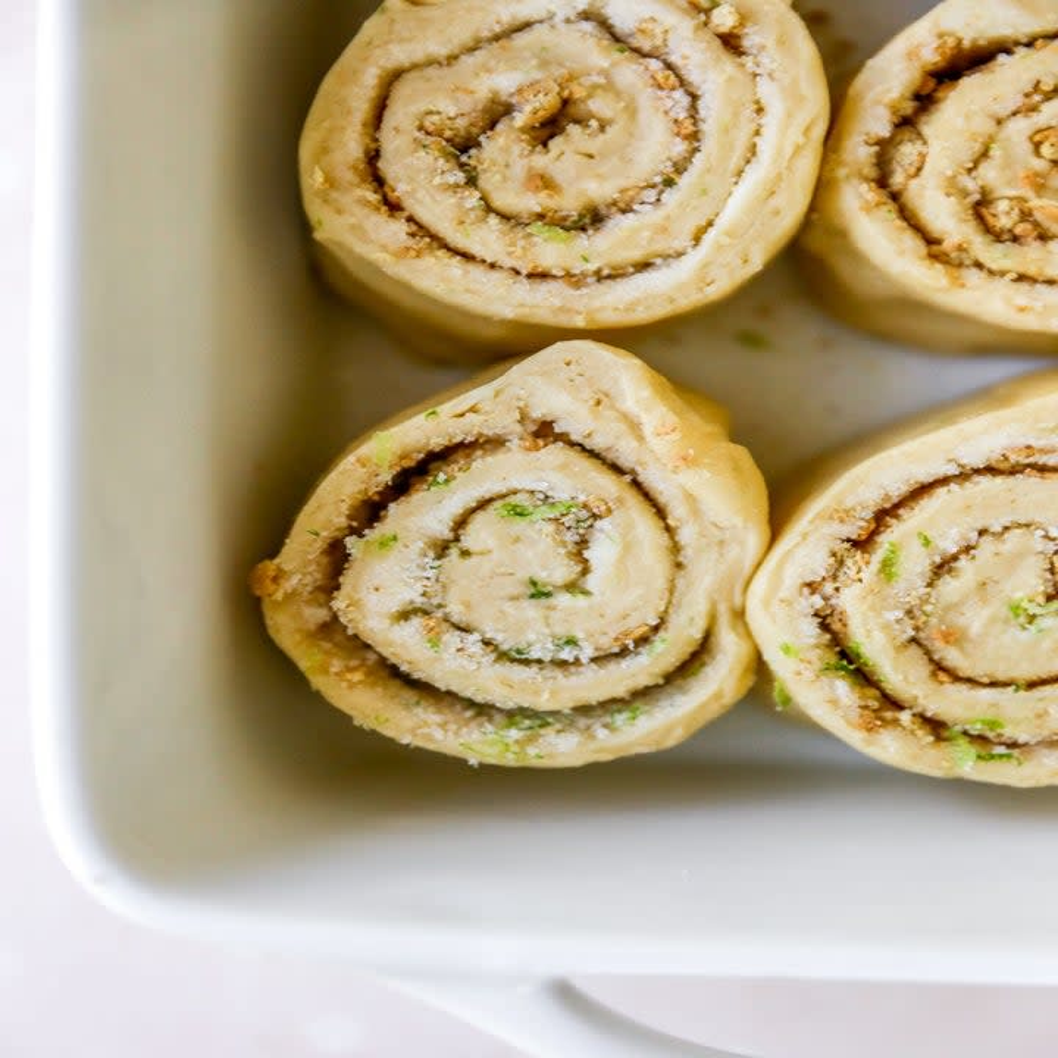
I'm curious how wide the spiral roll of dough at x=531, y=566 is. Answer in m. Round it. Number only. 0.07
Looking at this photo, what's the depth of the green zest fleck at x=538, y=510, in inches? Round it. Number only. 12
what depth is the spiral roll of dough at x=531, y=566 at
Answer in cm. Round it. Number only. 31
